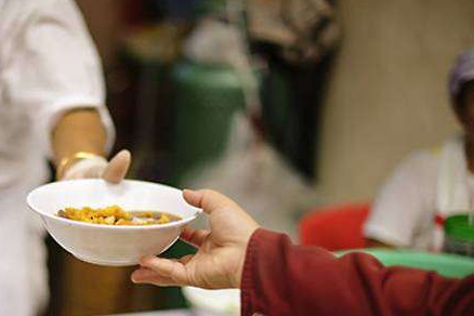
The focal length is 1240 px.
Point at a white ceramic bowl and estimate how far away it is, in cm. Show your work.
Position in the image: (107, 235)
Edges: (29, 207), (192, 220)
Size in the image = √((192 − 29)² + (220 − 207)²) = 164 px
Physical size ≈ 17.6 cm
Depth = focal length × physical size ÷ size in the image = 1240 × 17.6 ÷ 164 = 133.1 cm
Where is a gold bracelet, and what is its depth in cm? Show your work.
Position in the image: (71, 160)
Edges: (56, 171), (97, 154)
Size in the image = √((97 − 56)² + (171 − 154)²) = 44 px
Physical size ≈ 5.6 cm
Depth = focal length × physical size ÷ size in the image = 1240 × 5.6 ÷ 44 = 157.8 cm
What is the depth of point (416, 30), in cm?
231.6
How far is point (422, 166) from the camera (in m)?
2.02
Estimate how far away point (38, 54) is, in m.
1.68
